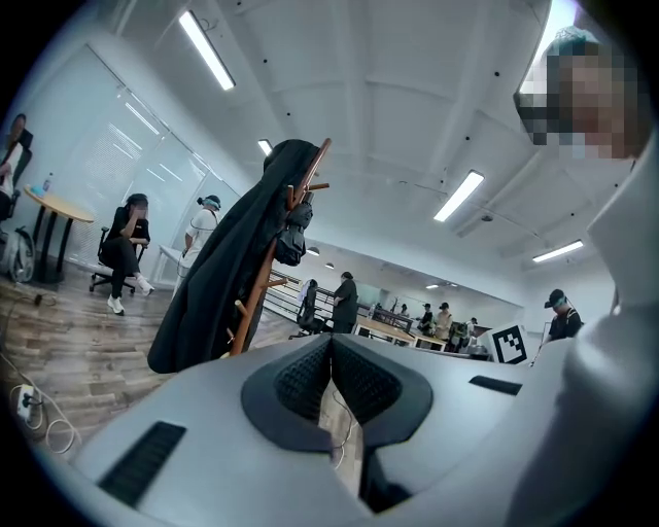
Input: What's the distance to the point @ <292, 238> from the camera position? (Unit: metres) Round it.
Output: 0.5
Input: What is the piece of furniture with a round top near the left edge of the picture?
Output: A small wooden table
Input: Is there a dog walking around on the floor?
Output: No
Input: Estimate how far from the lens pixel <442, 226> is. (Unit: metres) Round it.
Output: 3.7
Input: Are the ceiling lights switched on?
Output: Yes, they are
